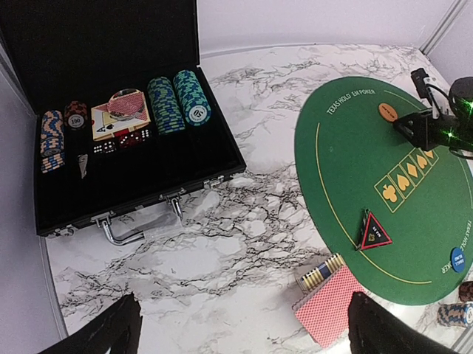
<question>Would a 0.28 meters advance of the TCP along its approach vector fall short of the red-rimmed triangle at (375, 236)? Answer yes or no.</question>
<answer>no</answer>
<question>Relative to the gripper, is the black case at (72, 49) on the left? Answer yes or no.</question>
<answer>yes</answer>
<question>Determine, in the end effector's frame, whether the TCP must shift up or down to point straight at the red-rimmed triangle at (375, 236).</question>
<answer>Move down.</answer>
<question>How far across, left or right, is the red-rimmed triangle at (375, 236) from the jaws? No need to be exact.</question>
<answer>Just about 20 centimeters right.</answer>
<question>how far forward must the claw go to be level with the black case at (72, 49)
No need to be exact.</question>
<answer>About 26 centimeters along the axis.</answer>
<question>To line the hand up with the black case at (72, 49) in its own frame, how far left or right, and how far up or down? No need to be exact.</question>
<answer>Move 25 centimeters left and 15 centimeters up.</answer>
